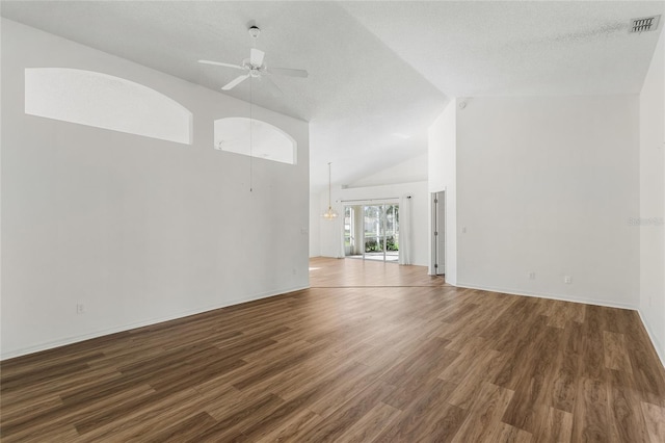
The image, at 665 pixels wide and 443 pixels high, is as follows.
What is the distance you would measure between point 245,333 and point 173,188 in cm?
229

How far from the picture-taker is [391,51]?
14.7 feet

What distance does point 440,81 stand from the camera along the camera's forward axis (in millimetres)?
5438

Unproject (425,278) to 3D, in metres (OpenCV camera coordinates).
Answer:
(2.25, 1.37, 7.45)

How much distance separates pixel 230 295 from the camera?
5059 millimetres

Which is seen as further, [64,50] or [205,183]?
[205,183]

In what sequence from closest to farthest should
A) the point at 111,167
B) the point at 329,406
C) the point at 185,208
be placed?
the point at 329,406, the point at 111,167, the point at 185,208

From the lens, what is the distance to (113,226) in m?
3.83

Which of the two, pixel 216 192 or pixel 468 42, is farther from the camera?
pixel 216 192

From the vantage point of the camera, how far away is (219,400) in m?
2.33

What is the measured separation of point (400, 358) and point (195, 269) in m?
3.22

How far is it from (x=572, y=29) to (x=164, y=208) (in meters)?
5.41

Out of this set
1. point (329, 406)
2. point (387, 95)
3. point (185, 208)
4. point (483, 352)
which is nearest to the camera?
point (329, 406)

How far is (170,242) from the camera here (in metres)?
4.35

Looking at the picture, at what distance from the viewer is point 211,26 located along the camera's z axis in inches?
137

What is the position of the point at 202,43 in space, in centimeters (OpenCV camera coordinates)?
(-159, -217, 374)

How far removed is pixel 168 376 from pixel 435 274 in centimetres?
662

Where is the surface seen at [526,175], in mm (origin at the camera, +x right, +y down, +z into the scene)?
(3507, -837, 5562)

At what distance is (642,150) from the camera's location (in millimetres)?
4438

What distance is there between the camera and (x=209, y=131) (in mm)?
4820

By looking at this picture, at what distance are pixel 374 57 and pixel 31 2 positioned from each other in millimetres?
3890

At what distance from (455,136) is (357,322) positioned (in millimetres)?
4387

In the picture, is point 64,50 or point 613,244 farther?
point 613,244
